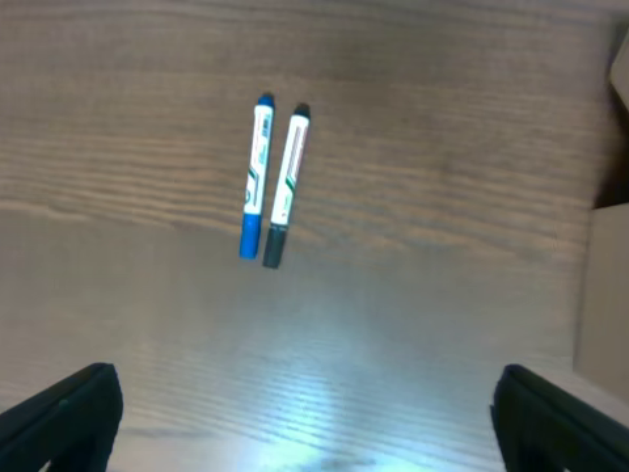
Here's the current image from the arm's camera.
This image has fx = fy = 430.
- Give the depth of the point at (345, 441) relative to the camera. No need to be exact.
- 36cm
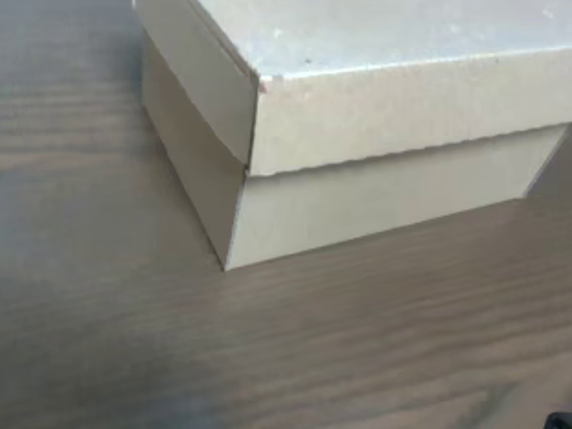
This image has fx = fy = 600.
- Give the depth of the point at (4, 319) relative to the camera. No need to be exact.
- 24cm
